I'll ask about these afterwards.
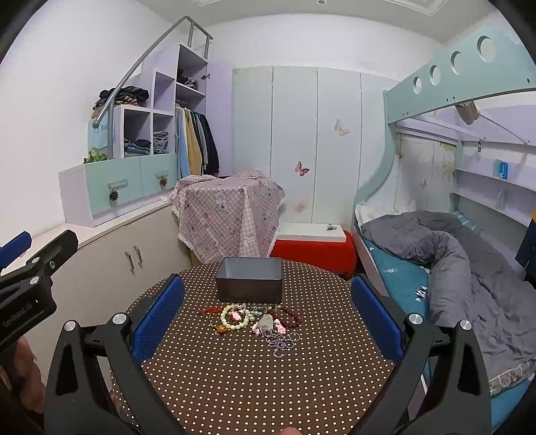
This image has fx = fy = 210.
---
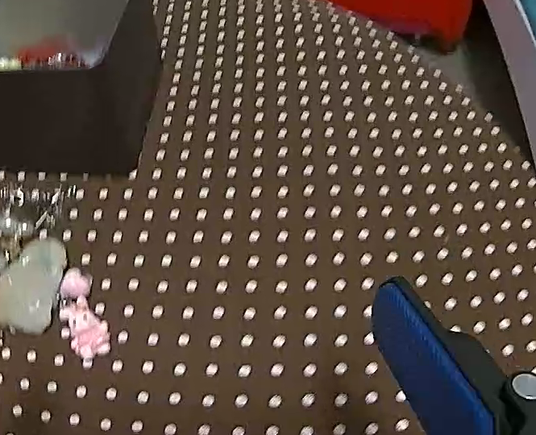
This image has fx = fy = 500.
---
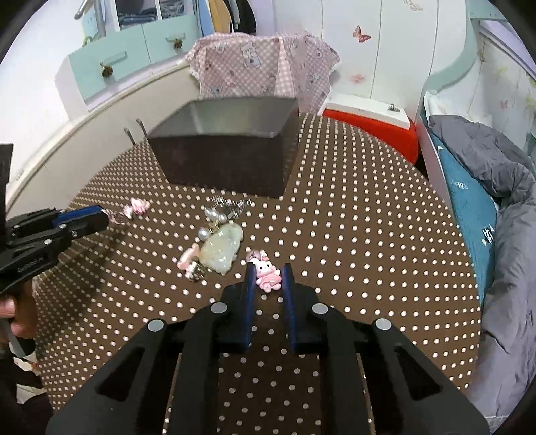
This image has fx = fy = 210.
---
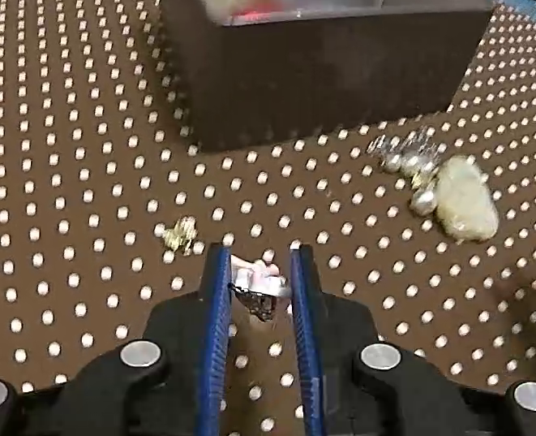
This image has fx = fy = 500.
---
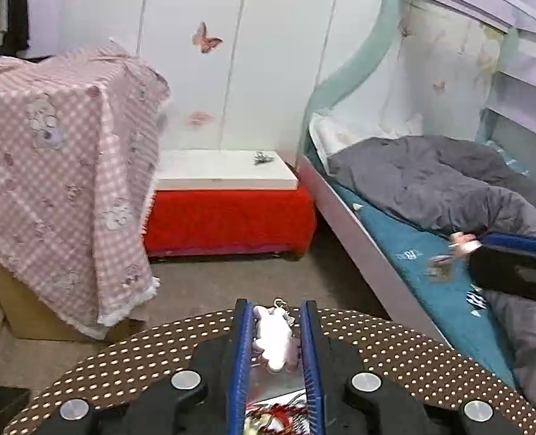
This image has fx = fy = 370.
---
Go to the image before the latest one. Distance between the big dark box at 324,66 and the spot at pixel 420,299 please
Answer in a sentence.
Going straight from the big dark box at 324,66 to the spot at pixel 420,299 covers 10.0 cm.
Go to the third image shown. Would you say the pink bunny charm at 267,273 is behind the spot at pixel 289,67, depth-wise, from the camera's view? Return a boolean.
false
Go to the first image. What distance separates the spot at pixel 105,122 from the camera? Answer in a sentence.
Along the camera's viewing axis, the spot at pixel 105,122 is 77.7 cm out.
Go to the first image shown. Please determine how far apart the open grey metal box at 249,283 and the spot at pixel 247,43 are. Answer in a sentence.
The estimated distance from the spot at pixel 247,43 to the open grey metal box at 249,283 is 206.4 cm.
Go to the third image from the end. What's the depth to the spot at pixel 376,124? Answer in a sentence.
Relative to the camera, the spot at pixel 376,124 sits at a depth of 102.0 cm.
